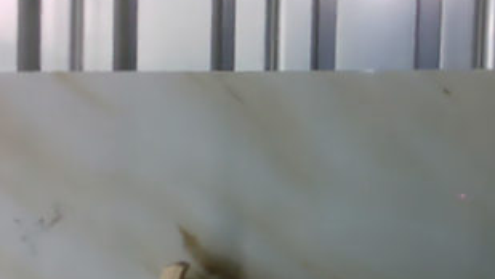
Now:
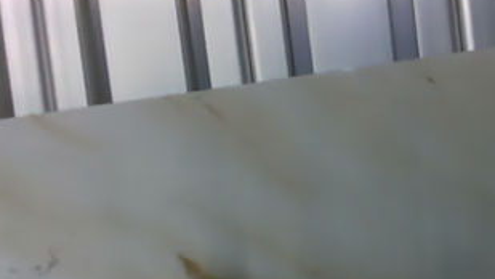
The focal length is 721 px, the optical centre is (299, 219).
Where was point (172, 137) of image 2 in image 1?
[190, 112]
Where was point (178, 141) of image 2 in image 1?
[195, 117]
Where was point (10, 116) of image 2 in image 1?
[36, 70]
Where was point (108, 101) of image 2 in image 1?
[132, 69]
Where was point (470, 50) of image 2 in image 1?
[489, 68]
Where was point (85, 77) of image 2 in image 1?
[114, 43]
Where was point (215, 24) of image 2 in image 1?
[247, 9]
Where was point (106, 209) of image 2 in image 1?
[116, 173]
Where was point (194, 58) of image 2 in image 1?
[222, 39]
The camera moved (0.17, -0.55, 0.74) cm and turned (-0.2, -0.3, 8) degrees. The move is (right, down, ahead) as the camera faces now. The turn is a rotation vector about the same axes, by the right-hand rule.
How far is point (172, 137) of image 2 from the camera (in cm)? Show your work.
Same point in image 1: (190, 112)
Lens distortion: small
With the camera's turn undone = (190, 112) rotated by (0.2, 0.3, -8) degrees = (180, 125)
Disparity in y = 125 − 137 = -12 px
Pixels from centre = 125 − 219 = -94 px
Depth = (focal length × move down − pixels from centre × move ahead) / disparity = (721 × (-0.55) − (-94) × 0.74) / (-12) = (-396.55 − (-69.56)) / (-12) = -326.99 / (-12) = 27.2 cm
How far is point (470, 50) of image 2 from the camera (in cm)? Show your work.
Same point in image 1: (489, 68)
Lens distortion: small
With the camera's turn undone = (489, 68) rotated by (0.2, 0.3, -8) degrees = (470, 40)
Disparity in y = 40 − 50 = -10 px
Pixels from centre = 40 − 219 = -179 px
Depth = (focal length × move down − pixels from centre × move ahead) / disparity = (721 × (-0.55) − (-179) × 0.74) / (-10) = (-396.55 − (-132.46)) / (-10) = -264.09 / (-10) = 26.4 cm
